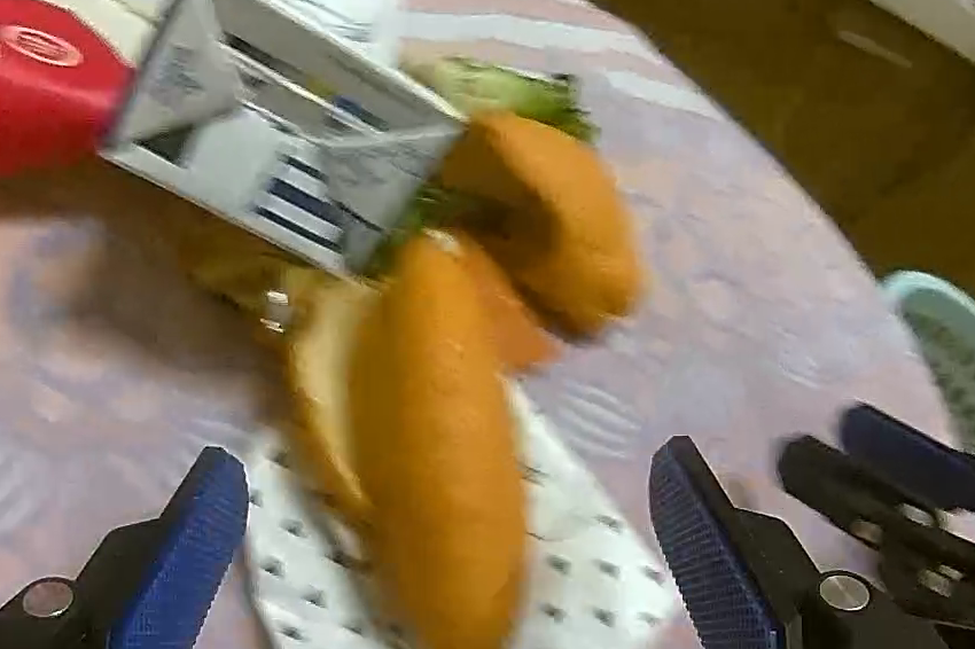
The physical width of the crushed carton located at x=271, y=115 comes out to 3.8cm.
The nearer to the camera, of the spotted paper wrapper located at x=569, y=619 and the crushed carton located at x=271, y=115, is the crushed carton.
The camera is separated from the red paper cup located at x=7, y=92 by 13.3cm.
